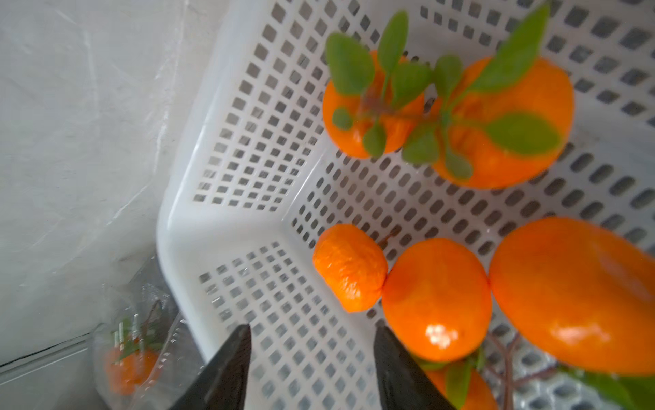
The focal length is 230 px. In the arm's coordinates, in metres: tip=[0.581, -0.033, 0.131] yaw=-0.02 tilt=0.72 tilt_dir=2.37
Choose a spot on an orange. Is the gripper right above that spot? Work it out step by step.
Orange: pixel (435, 292)
Where the gripper would land: (366, 292)
Gap right in the picture ≈ 0.040 m
Gap up in the picture ≈ 0.011 m
Picture right, in the arm's axes = (cos(yaw), sin(yaw)) = (cos(-0.02), sin(-0.02)) = (1.000, -0.020)
Picture up, in the arm's axes = (-sin(yaw), cos(yaw)) = (0.020, 1.000)
Move = gap right * picture right + gap up * picture up = 0.040 * (1.000, -0.020) + 0.011 * (0.020, 1.000) = (0.040, 0.010) m
New position = tip + move = (0.581, -0.033) + (0.040, 0.010) = (0.621, -0.023) m
Distance to move = sqrt(0.040^2 + 0.010^2) = 0.041 m
Lined up (within 0.02 m)? 0.041 >= 0.02, so no
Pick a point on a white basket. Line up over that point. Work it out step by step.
White basket: pixel (264, 182)
Where the gripper would land: (366, 292)
Gap right in the picture ≈ -0.096 m
Gap up in the picture ≈ 0.068 m
Picture right, in the arm's axes = (cos(yaw), sin(yaw)) = (cos(-0.02), sin(-0.02)) = (1.000, -0.020)
Picture up, in the arm's axes = (-sin(yaw), cos(yaw)) = (0.020, 1.000)
Move = gap right * picture right + gap up * picture up = -0.096 * (1.000, -0.020) + 0.068 * (0.020, 1.000) = (-0.095, 0.070) m
New position = tip + move = (0.581, -0.033) + (-0.095, 0.070) = (0.486, 0.037) m
Distance to move = sqrt((-0.095)^2 + 0.070^2) = 0.118 m
Lined up to begin with (within 0.02 m)? 0.118 >= 0.02, so no
